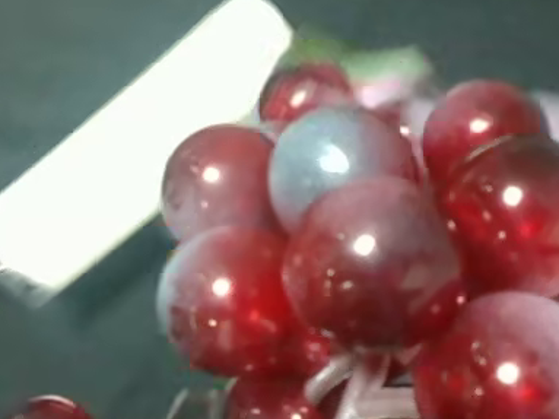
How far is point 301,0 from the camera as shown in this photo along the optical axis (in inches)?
16.09

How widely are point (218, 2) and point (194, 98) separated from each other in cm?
6.5

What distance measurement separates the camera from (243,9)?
1.202 feet

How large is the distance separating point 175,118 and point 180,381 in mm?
121

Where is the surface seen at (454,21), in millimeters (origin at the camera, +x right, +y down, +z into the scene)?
(80, -86, 407)

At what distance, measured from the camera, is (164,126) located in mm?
368

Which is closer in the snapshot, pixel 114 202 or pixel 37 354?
pixel 114 202

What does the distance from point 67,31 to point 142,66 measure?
3.8cm

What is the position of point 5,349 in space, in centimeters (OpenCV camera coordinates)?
(-12.5, 6.4, 40.6)

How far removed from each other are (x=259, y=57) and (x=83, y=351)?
0.510 feet

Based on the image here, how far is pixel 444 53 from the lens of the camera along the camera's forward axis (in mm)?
407

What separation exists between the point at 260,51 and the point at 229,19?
0.02 m

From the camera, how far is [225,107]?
0.37 m

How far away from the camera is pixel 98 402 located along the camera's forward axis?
40.4cm

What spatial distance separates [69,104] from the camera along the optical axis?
40.9 centimetres

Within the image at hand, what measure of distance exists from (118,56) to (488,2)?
170 millimetres

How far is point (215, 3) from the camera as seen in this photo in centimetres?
41.0

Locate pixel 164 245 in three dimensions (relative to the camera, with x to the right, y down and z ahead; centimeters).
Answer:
(-5.3, 1.7, 40.6)

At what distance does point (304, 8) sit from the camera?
1.340ft
